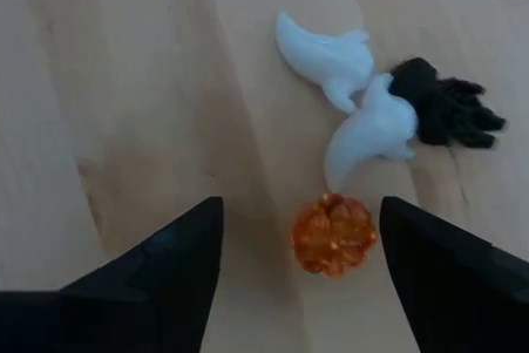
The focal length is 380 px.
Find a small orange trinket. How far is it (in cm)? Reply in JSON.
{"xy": [332, 235], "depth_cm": 10.1}
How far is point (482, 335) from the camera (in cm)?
6.5
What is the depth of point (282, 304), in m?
0.109
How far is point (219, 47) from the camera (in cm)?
10.7
